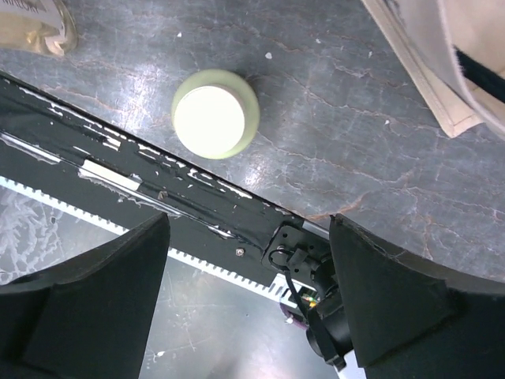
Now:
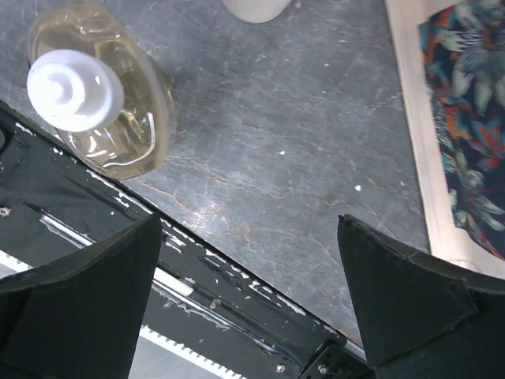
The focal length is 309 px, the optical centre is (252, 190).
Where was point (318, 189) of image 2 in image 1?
[226, 65]
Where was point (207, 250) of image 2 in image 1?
[139, 145]
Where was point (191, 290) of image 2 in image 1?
[137, 184]
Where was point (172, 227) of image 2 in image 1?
[103, 127]
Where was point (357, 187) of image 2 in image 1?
[268, 55]
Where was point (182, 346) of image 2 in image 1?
hidden
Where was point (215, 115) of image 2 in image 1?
[107, 12]
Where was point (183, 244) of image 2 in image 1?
[118, 142]
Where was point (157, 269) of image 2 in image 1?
[103, 169]
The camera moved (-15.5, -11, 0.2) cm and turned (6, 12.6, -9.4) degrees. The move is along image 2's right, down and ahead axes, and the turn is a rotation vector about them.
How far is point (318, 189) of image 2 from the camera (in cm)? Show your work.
In image 1: (226, 65)
Lens distortion: small
With the camera's turn undone = (226, 65) rotated by (-6, -12.6, 9.4) degrees = (176, 89)
Parallax in x = 176 − 318 = -142 px
Pixels from centre = 176 − 252 = -76 px
Depth = (focal length × move right − pixels from centre × move ahead) ÷ parallax = (309 × (-15.5) − (-76) × 0.2) ÷ (-142) = (-4789.5 − (-15.2)) ÷ (-142) = -4774.3 ÷ (-142) = 33.6 cm
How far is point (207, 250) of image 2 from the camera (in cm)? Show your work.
In image 1: (139, 145)
Lens distortion: small
With the camera's turn undone = (139, 145) rotated by (-6, -12.6, 9.4) degrees = (64, 149)
Parallax in x = 64 − 207 = -143 px
Pixels from centre = 64 − 252 = -188 px
Depth = (focal length × move right − pixels from centre × move ahead) ÷ parallax = (309 × (-15.5) − (-188) × 0.2) ÷ (-143) = (-4789.5 − (-37.6)) ÷ (-143) = -4751.9 ÷ (-143) = 33.2 cm
